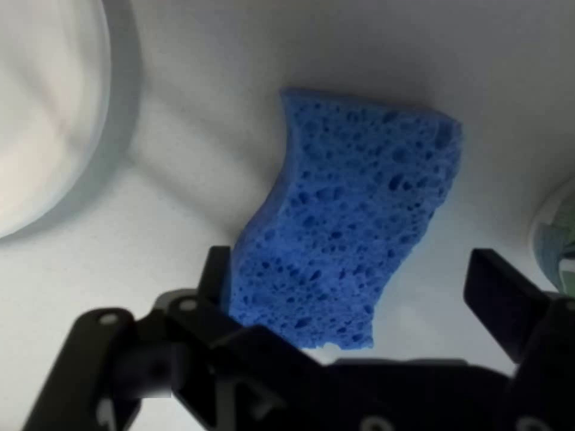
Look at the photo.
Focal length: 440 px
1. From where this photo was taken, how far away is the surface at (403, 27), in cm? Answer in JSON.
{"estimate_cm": 16.5}
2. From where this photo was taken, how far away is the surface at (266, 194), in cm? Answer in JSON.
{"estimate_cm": 18.7}
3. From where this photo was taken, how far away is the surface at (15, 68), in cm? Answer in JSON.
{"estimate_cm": 14.7}
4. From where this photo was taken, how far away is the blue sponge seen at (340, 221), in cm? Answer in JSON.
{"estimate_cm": 17.0}
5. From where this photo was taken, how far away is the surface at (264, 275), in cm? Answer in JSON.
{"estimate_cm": 17.6}
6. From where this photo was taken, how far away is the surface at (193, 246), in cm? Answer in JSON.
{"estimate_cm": 19.3}
